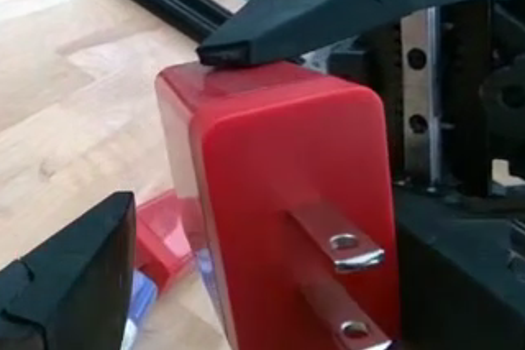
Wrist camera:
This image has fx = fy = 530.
- Determine how far the end effector tips are from the red plug block seen at (287, 227).
- The fingertips are 1 in from the red plug block seen at (287, 227).
